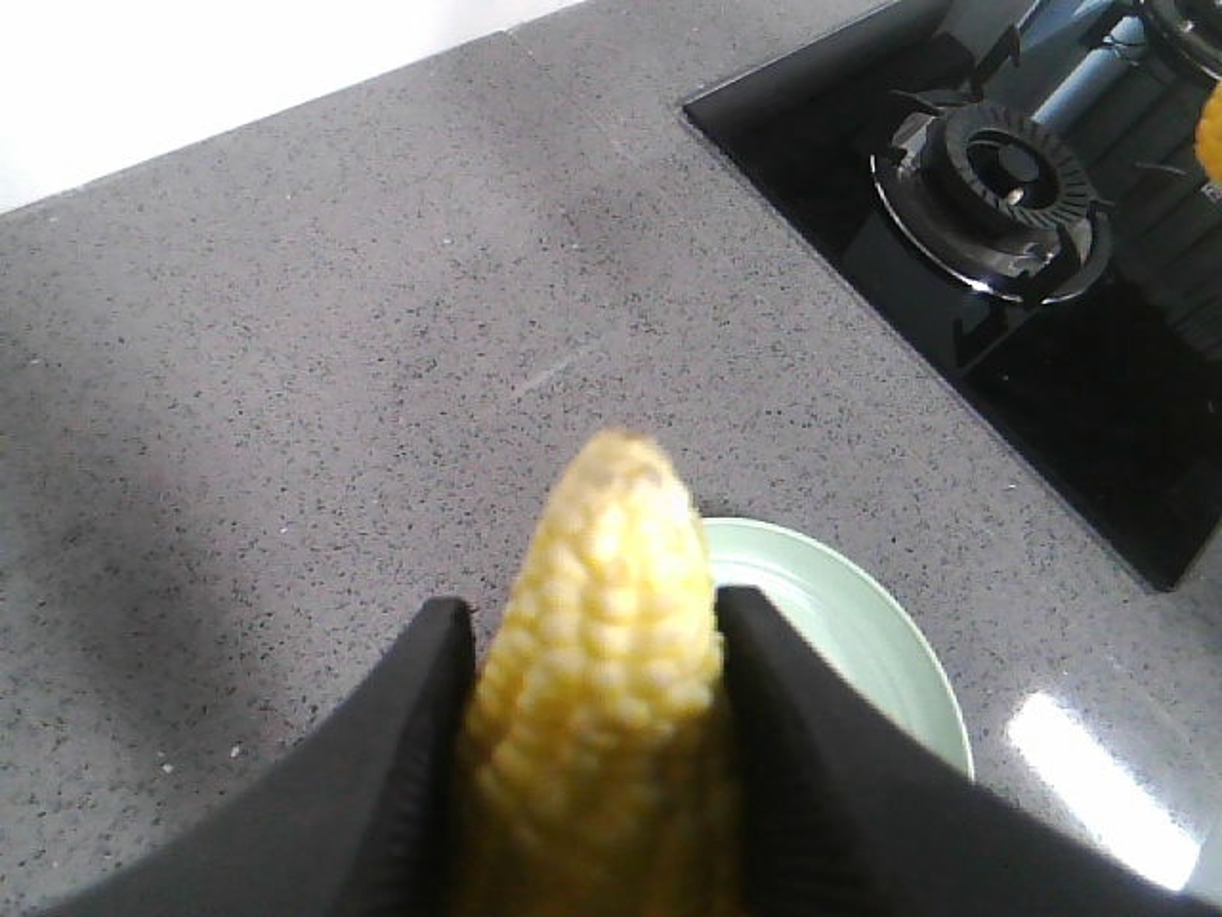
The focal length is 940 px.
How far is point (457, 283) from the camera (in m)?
0.507
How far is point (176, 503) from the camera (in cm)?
40.9
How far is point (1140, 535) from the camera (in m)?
0.538
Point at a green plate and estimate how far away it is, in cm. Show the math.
Pixel: (842, 612)
Edges: (716, 518), (959, 710)
Span in pixels = sqrt((959 - 716)^2 + (710 - 518)^2) = 310 px
Actual span ≈ 13.7 cm
Distance = focal length * actual span / span in pixels = 940 * 13.7 / 310 = 41.5 cm
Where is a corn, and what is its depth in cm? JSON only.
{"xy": [596, 782], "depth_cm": 8.6}
